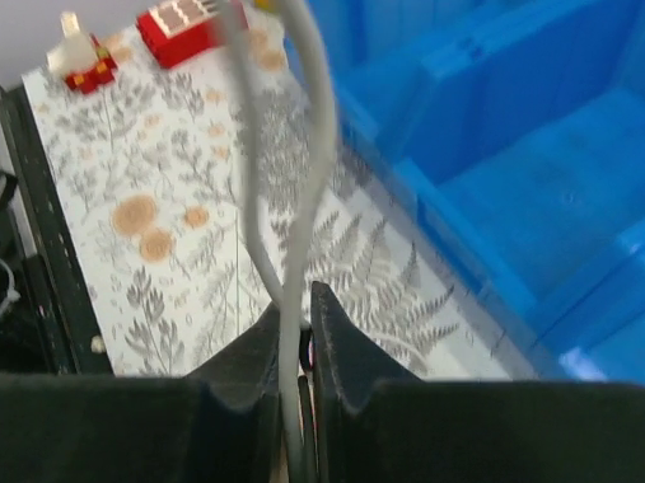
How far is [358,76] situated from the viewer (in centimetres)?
45.8

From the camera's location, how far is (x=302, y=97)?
1.505ft

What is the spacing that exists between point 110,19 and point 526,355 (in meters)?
0.566

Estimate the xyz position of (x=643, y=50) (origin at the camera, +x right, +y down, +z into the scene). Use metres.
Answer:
(0.241, -0.144, 0.375)

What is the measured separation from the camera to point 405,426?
39 mm

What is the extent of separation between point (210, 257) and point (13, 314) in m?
0.157

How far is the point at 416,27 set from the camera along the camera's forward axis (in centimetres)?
46.3

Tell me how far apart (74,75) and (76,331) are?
268 millimetres

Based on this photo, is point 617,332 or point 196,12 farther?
point 196,12

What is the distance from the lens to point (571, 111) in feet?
1.321

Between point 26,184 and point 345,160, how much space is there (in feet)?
0.990

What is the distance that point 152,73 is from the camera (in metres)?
0.506

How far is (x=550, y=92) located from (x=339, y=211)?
178mm

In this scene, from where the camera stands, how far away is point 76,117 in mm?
487

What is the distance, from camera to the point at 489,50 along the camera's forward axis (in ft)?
0.982

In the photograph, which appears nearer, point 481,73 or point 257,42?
point 481,73

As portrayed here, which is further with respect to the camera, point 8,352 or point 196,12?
point 196,12

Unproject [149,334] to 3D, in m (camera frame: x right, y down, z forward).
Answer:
(-0.124, 0.067, 0.356)

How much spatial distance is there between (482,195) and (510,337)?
0.110m

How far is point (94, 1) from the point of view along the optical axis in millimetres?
556

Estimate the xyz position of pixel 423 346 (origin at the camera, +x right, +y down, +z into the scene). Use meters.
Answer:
(0.065, 0.068, 0.328)

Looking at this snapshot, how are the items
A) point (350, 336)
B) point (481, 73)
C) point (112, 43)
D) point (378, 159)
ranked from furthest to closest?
point (112, 43)
point (378, 159)
point (481, 73)
point (350, 336)

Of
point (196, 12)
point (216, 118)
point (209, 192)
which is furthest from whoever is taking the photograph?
point (196, 12)
